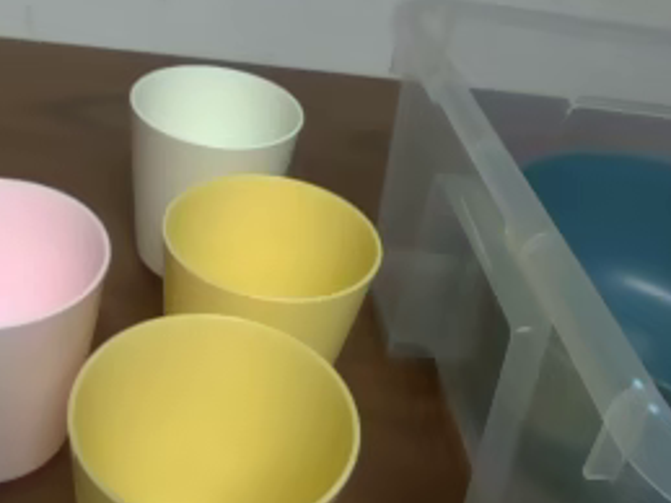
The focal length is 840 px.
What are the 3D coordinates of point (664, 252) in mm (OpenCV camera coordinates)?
(149, 0, 399)

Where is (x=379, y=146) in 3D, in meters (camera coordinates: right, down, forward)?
(0.026, -0.067, 0.540)

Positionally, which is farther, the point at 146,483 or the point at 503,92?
the point at 503,92

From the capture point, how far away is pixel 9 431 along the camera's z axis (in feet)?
0.846

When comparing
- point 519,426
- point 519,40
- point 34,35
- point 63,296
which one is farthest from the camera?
point 34,35

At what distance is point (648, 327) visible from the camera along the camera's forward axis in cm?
39.7

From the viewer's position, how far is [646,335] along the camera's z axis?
0.394 m

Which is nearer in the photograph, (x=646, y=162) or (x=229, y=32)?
(x=646, y=162)

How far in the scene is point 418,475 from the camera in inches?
12.82

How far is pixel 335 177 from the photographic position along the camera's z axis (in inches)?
19.47

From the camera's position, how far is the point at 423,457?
33.4 cm

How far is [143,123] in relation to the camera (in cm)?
33.3

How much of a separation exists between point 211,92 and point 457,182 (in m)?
0.155

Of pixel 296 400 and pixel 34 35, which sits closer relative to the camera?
pixel 296 400

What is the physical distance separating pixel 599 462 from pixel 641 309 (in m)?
0.223

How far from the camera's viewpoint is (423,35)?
0.341m

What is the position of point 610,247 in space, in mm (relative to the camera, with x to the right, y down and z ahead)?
(124, -2, 396)

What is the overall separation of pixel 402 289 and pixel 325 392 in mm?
137

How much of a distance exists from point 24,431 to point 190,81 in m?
0.181

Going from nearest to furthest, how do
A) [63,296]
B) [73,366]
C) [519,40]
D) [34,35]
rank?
[73,366]
[63,296]
[519,40]
[34,35]

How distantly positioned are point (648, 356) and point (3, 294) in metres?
0.275

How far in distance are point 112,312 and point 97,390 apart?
0.139 meters

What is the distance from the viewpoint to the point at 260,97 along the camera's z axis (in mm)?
381
